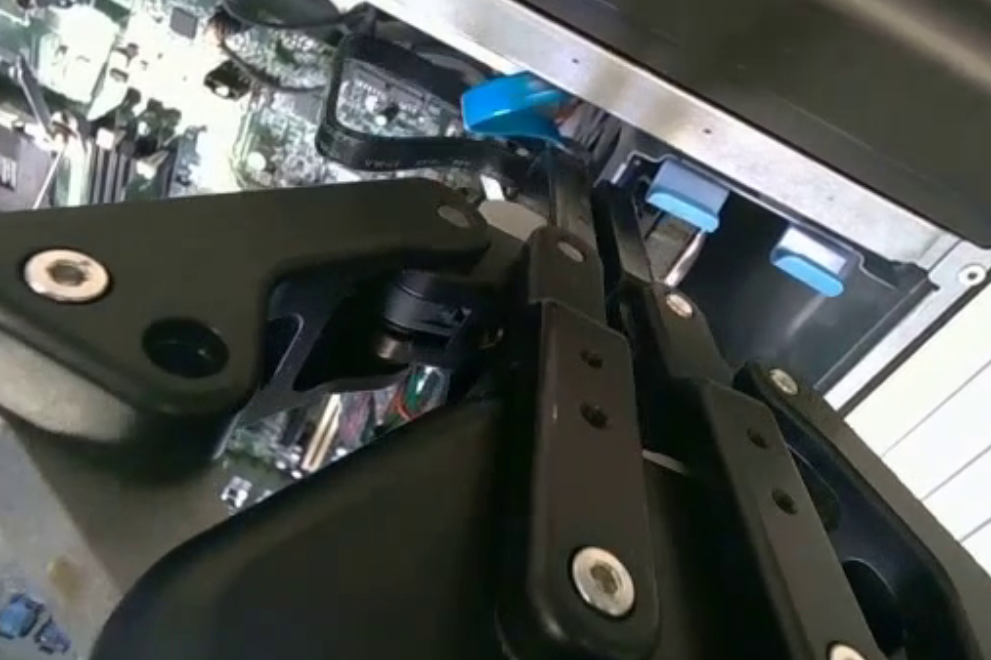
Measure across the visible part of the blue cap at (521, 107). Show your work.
Real size ~ 2.0 cm
Edge pixels: (462, 101), (559, 111)
Apparent size = sqrt((559 - 462)**2 + (111 - 101)**2) = 98 px
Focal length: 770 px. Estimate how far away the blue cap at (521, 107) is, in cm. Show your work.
Depth = focal length * real size / apparent size = 770 * 2.0 / 98 = 15.7 cm
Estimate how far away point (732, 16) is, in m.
0.134
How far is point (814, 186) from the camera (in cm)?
14.9
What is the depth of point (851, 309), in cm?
18.9
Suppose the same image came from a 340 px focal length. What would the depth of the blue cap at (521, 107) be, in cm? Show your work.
Depth = focal length * real size / apparent size = 340 * 2.0 / 98 = 6.9 cm
